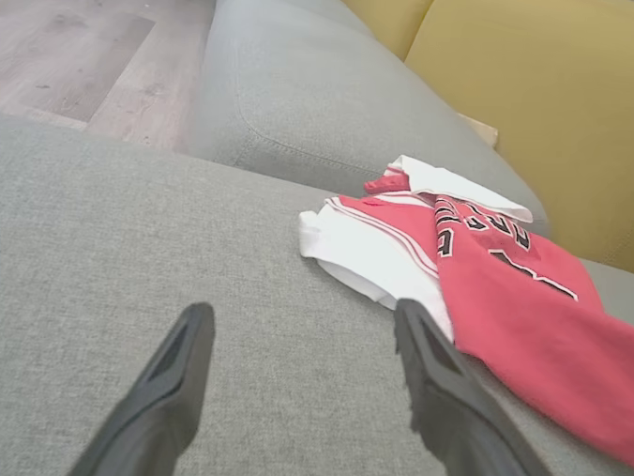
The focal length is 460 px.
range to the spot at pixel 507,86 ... 1.039 metres.
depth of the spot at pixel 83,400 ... 0.169 metres.
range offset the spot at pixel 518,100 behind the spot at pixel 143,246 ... 0.741 metres.
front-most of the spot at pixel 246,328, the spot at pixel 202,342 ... The spot at pixel 202,342.
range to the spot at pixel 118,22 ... 1.910 metres.
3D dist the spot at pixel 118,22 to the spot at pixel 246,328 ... 2.073 metres.
